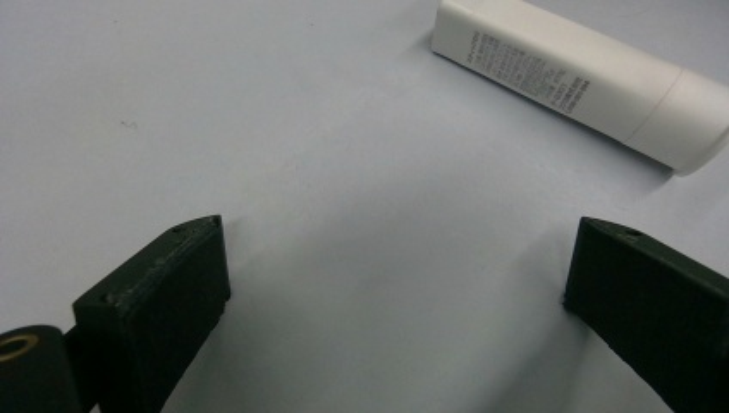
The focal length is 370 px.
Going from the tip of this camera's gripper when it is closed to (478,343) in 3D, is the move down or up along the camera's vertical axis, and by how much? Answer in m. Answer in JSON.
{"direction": "down", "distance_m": 0.028}

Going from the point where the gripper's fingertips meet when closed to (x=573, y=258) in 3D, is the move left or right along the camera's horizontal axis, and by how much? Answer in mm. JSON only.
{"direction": "right", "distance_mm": 39}

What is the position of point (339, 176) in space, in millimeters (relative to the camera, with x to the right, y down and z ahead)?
(-8, -9, 117)

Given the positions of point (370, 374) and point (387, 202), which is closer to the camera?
point (370, 374)

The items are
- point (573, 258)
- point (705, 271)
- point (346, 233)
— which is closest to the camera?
point (705, 271)

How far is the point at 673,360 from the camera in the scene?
0.06 m

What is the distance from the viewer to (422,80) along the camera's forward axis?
5.25 inches

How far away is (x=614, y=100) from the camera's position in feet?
0.35

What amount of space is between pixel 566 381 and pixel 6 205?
0.17 meters

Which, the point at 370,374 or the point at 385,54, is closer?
the point at 370,374

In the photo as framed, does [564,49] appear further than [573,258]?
Yes

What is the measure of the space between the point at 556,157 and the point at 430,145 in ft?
0.13

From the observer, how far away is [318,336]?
9.6 centimetres

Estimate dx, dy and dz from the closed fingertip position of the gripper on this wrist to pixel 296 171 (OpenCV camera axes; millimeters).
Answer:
(-31, -19, 4)

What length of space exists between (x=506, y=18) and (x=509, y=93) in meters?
0.03

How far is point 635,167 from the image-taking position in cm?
11.8

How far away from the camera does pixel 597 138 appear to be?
0.12 meters

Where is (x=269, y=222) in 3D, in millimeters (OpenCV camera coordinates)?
(-28, 5, 110)

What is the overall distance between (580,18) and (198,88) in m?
0.15

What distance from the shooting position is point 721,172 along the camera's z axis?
0.12 metres

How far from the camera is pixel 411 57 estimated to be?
13.8cm

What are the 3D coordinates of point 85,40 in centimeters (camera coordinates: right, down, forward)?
(-10.9, -6.5, 14.4)

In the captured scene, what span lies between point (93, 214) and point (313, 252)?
6.8 centimetres

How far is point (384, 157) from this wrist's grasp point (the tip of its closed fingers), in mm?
24

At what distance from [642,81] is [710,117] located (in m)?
0.02

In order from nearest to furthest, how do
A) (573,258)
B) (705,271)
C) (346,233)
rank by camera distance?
(705,271), (573,258), (346,233)

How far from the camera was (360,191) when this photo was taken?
0.11 meters
